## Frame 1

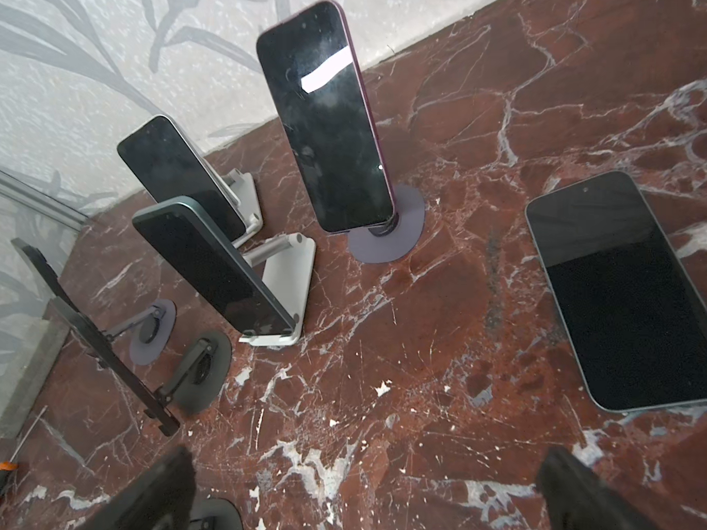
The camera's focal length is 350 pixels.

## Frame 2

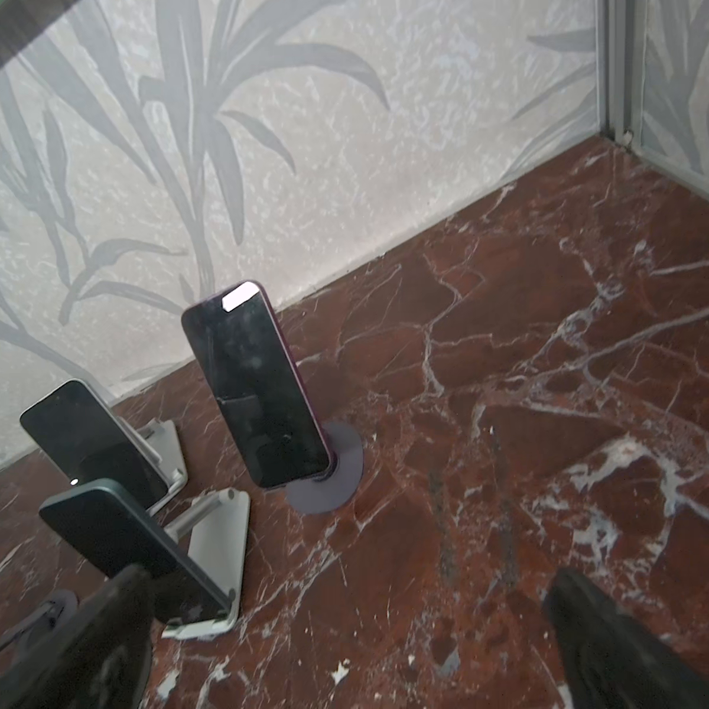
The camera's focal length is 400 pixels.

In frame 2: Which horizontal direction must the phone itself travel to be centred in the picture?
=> Right.
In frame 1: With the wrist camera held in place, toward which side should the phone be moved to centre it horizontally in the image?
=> Left.
